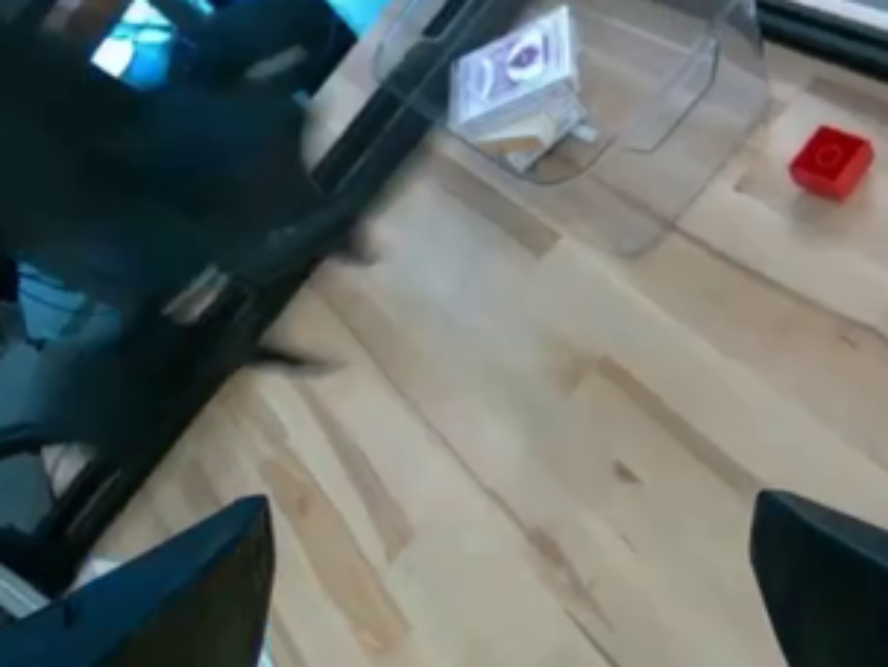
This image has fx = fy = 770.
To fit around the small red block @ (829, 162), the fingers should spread 0.04 metres.
